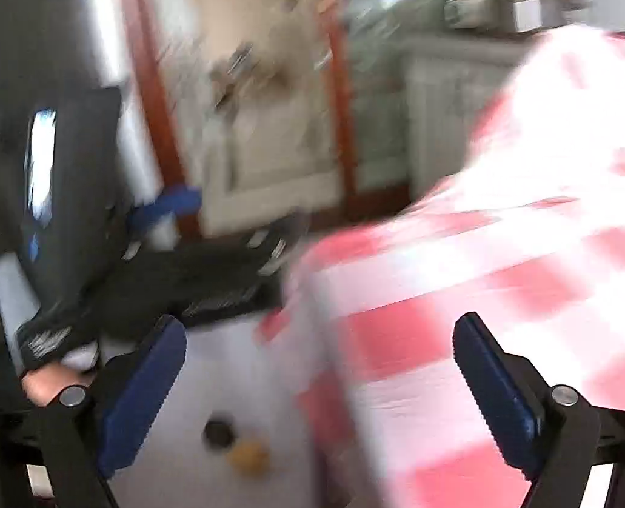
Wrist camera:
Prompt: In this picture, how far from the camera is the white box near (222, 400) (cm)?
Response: 45 cm

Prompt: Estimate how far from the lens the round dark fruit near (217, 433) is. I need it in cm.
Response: 40 cm

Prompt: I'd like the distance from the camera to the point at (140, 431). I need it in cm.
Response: 8 cm

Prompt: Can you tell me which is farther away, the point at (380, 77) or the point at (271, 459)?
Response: the point at (380, 77)

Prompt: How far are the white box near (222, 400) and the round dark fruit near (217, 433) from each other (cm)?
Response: 6 cm

